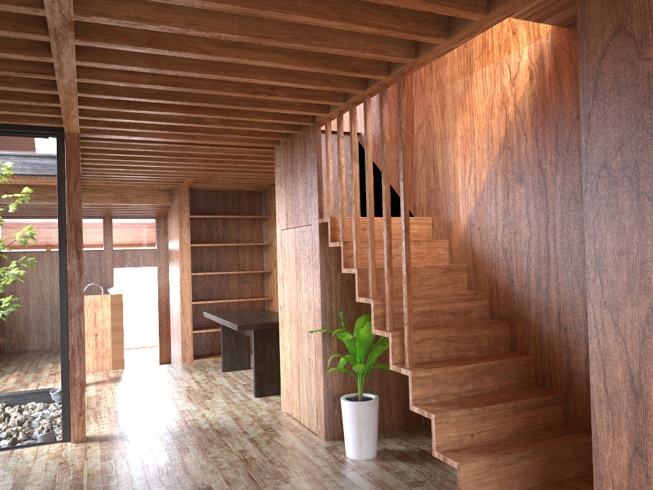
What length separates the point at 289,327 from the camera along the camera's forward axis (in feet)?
15.5

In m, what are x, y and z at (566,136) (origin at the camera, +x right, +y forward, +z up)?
(1.24, 3.03, 0.60)

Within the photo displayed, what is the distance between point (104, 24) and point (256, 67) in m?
0.82

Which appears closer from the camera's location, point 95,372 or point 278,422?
point 278,422

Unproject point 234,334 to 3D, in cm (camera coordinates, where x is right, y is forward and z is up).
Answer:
(-120, 671, -102)

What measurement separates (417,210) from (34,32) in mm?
2835

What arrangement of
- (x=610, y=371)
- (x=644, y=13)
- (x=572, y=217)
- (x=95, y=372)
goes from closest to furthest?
(x=644, y=13) → (x=610, y=371) → (x=572, y=217) → (x=95, y=372)

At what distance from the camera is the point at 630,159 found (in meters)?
1.74

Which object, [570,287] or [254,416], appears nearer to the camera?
[570,287]

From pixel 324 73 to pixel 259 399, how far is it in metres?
3.24

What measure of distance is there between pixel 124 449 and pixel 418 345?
228 centimetres

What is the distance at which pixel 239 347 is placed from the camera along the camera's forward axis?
673 centimetres

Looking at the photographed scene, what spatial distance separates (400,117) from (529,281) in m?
1.22

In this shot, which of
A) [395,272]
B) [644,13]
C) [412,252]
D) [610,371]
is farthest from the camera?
[412,252]

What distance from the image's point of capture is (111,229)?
9.36 m

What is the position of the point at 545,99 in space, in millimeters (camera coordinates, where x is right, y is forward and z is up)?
(1173, 3161, 833)

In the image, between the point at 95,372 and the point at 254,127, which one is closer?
the point at 254,127

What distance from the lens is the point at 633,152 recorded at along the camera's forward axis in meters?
1.73

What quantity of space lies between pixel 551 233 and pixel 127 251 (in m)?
7.87

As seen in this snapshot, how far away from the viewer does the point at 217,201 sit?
7.96m

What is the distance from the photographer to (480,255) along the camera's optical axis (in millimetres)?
3708

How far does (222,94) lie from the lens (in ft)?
11.0

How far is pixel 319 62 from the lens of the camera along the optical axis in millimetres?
2939
